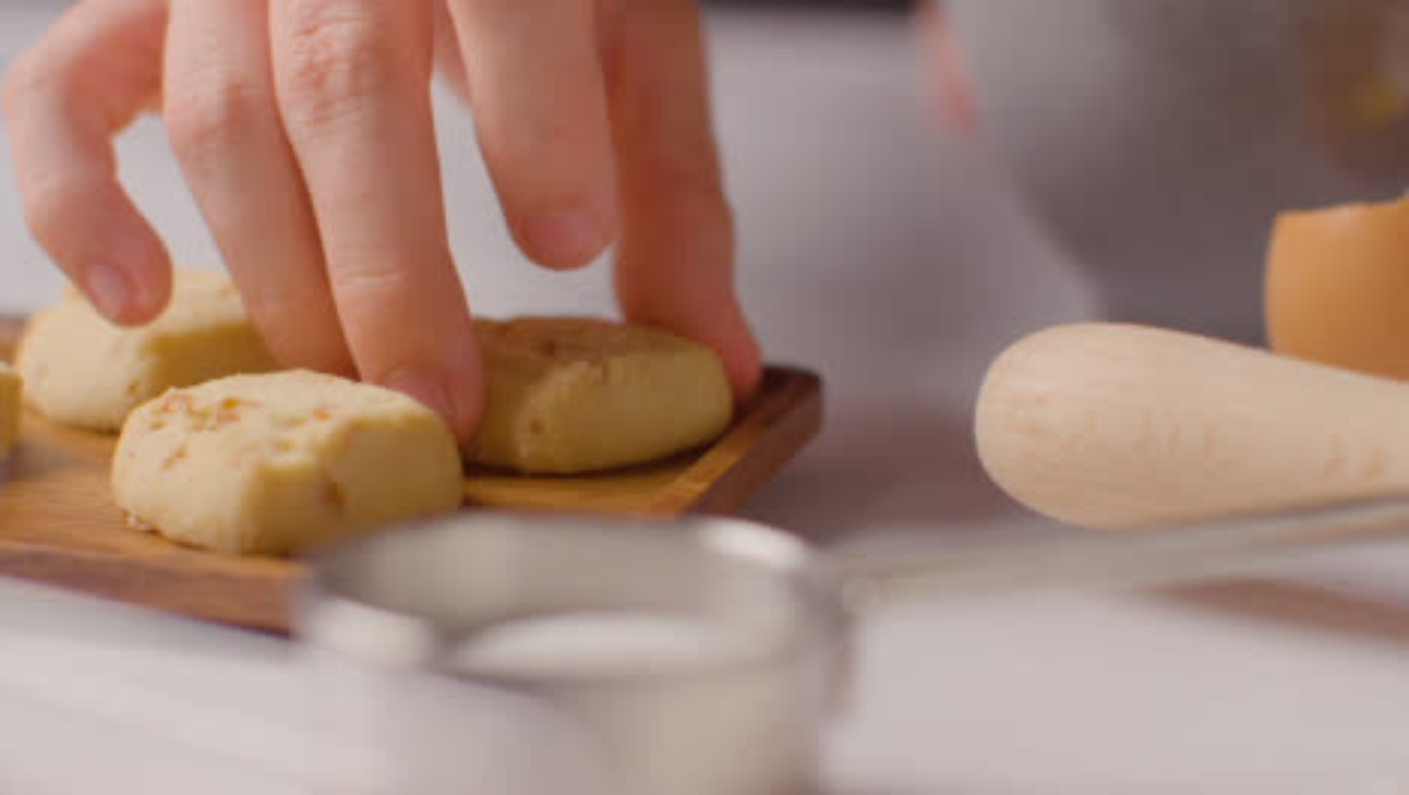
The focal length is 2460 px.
Please tell me how long the raw cookie dough piece at x=281, y=462 is. That's around 52 mm.
